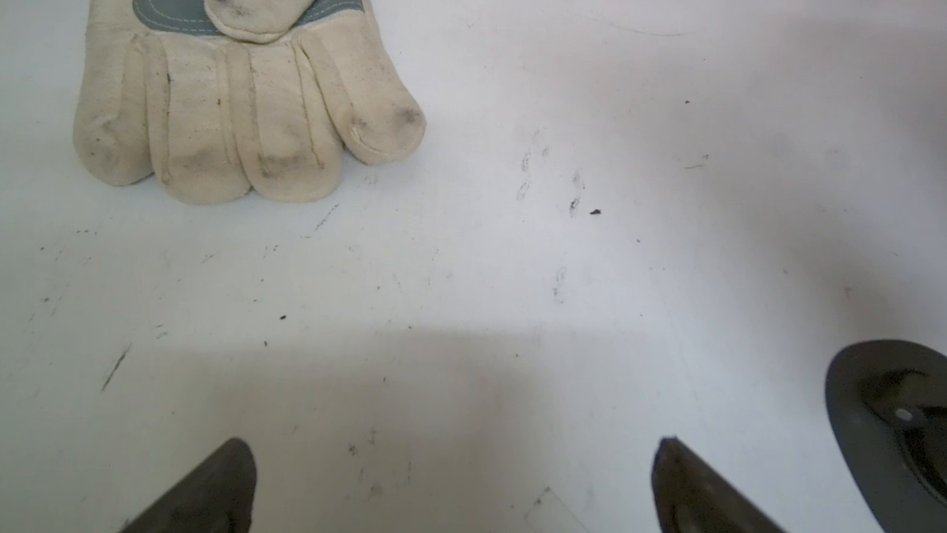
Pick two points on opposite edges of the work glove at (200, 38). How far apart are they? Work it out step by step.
Physical span ≈ 13.1 cm
Edge pixels: (87, 42), (378, 34)
Span in pixels = sqrt((378 - 87)^2 + (42 - 34)^2) = 291 px
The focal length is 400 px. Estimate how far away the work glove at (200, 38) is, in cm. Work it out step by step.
Distance from the camera = focal length * physical span / span in pixels = 400 * 13.1 / 291 = 18.0 cm
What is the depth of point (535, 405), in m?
0.140
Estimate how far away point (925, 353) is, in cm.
16.6
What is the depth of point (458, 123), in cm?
19.9
